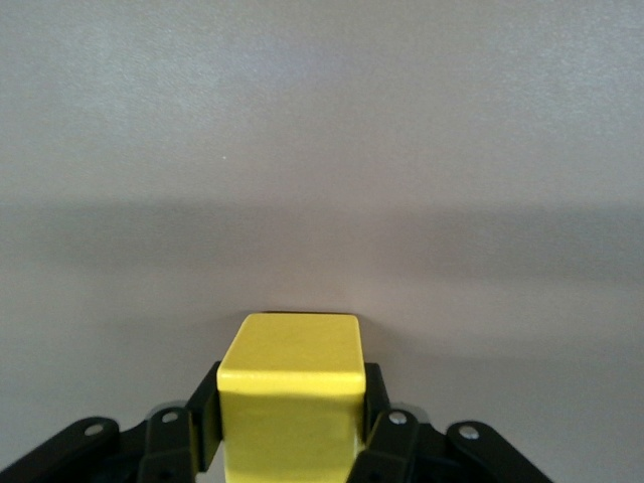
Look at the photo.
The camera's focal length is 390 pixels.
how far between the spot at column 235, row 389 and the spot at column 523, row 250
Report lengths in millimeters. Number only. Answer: 126
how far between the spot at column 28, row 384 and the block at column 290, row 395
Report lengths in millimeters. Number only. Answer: 168
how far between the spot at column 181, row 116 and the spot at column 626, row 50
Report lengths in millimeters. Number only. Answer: 173
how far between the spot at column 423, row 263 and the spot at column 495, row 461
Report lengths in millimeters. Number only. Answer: 85
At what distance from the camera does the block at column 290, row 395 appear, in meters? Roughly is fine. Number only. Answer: 0.13
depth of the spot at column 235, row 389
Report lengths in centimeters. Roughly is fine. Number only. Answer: 13
